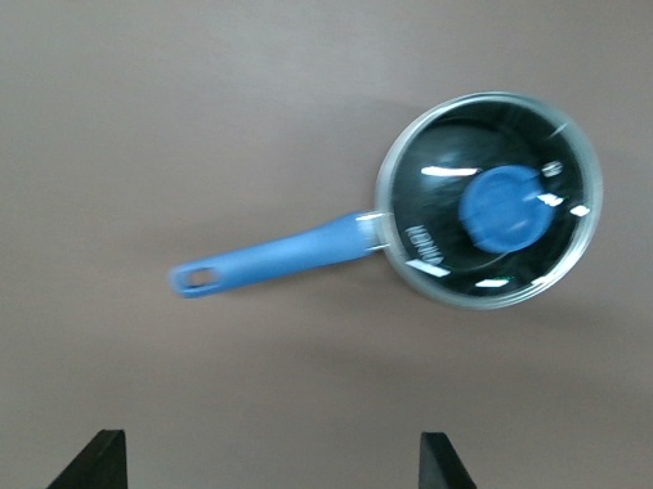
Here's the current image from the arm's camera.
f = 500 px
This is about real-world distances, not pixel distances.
Prompt: How much is the distance from the spot at pixel (421,129) to the spot at pixel (159,22)?
Response: 26.6 centimetres

Prompt: What is the distance between the camera and the spot at pixel (491,440)?
Response: 53.0 centimetres

Prompt: i need the depth for the spot at pixel (629,18)
Response: 45.4 centimetres

Prompt: Please report the distance between the lens and the spot at pixel (421,129).
Response: 39.2 centimetres

Prompt: Would you say the spot at pixel (478,396) lies more than 20 centimetres from where the camera is?
Response: Yes

Prompt: Work out how far the spot at pixel (353,209) is from the camera's viewpoint.
Response: 48.9 centimetres

Prompt: Are the camera and the spot at pixel (159,22) more than 20 centimetres apart?
Response: Yes

